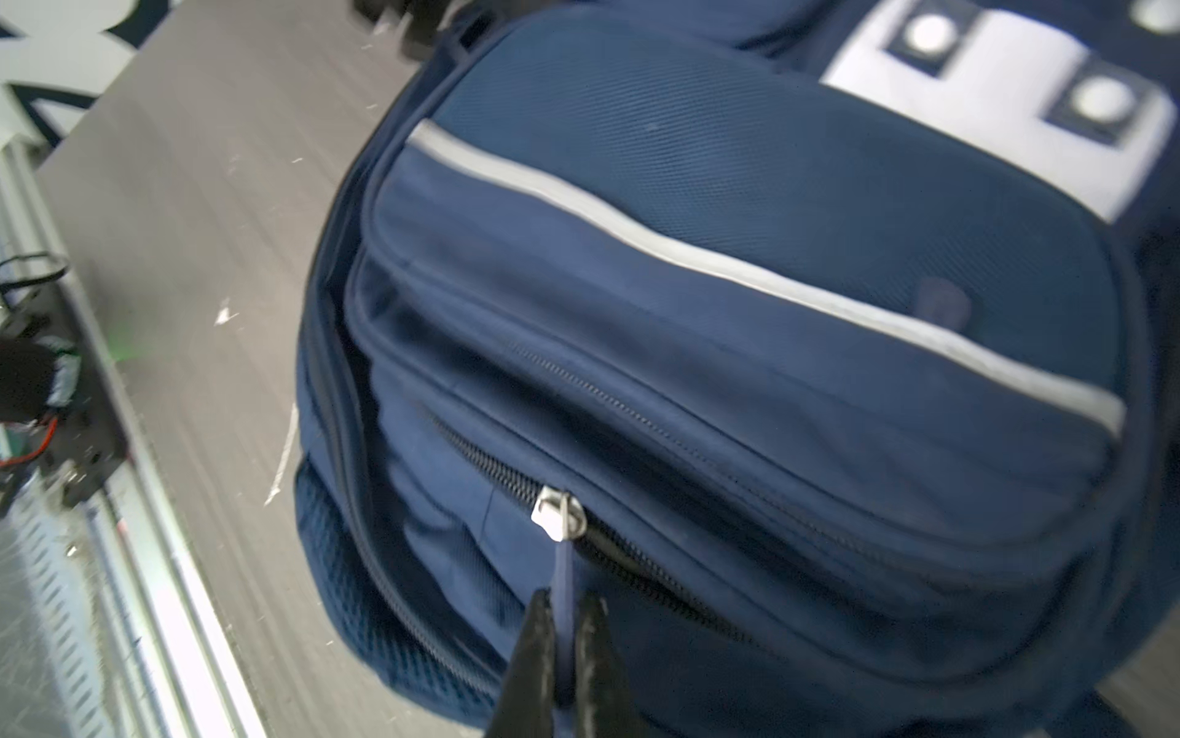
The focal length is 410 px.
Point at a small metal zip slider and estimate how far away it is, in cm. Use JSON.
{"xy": [559, 513], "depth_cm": 11.4}
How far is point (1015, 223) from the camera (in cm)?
12.0
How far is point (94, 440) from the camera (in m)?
0.315
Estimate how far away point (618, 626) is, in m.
0.116
